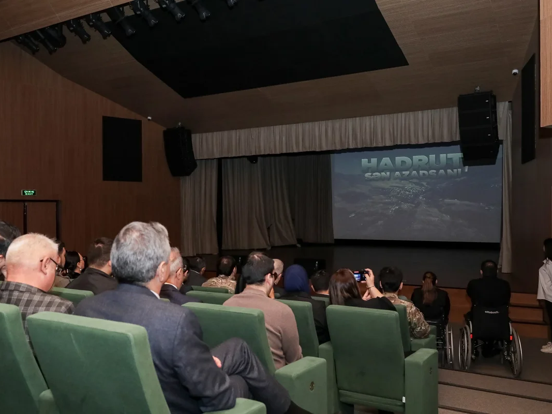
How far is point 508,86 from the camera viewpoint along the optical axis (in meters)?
8.14

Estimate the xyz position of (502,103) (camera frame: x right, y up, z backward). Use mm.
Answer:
(3768, 1729, -8592)

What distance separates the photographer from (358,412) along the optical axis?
3.81 metres

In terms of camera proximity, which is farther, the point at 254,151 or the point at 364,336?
the point at 254,151

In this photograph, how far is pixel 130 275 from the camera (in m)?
1.76

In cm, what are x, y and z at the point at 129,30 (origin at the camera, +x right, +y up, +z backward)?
(-214, 258, -743)

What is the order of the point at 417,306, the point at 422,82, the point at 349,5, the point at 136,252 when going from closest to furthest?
the point at 136,252 < the point at 417,306 < the point at 349,5 < the point at 422,82

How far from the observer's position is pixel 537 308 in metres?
6.47

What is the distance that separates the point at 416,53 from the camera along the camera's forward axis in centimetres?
752

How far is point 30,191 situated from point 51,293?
701cm

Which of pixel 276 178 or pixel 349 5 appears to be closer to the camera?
pixel 349 5

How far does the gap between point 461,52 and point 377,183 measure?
228 inches

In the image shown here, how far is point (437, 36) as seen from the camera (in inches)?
277

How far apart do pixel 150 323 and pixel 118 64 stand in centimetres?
867

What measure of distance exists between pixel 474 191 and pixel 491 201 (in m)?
0.43

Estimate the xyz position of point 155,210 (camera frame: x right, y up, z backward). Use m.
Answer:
(-2.73, -0.09, -11.57)

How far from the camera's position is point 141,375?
1503mm

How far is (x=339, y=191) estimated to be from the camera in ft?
45.4

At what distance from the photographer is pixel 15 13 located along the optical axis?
699 centimetres

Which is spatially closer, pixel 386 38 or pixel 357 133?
pixel 386 38

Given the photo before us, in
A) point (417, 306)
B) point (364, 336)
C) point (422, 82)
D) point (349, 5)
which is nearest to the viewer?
point (364, 336)

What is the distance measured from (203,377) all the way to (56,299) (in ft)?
2.97

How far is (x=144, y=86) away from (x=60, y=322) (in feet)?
29.5
